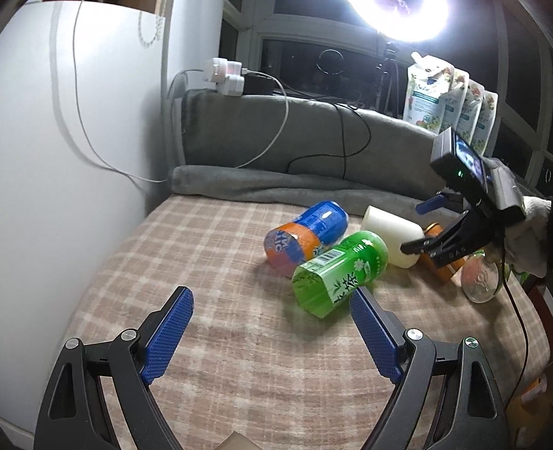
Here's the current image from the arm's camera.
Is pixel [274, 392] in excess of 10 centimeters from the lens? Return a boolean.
true
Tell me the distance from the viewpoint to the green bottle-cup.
Roughly 21.0 centimeters.
